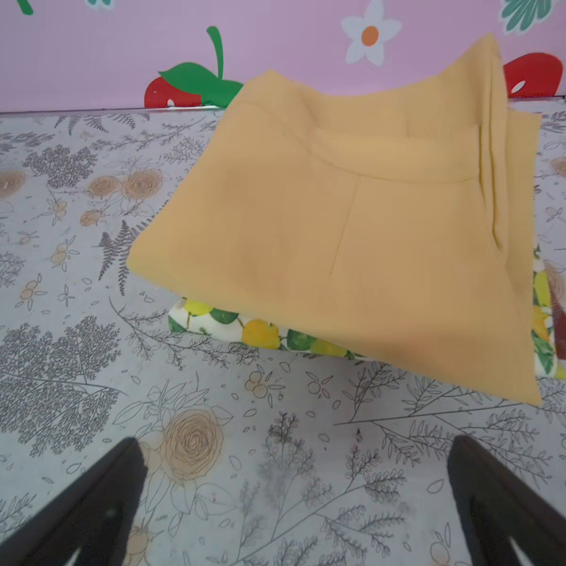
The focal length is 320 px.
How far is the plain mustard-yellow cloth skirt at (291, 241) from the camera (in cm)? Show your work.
Real span ≈ 24.0 cm
Edges: (127, 258), (534, 218)
Apparent span = √((534 - 127)² + (258 - 218)²) = 409 px
Depth = focal length × real span / apparent span = 320 × 24.0 / 409 = 18.8 cm
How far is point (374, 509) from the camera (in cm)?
18.3
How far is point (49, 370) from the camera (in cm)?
23.1
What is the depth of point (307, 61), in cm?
37.4
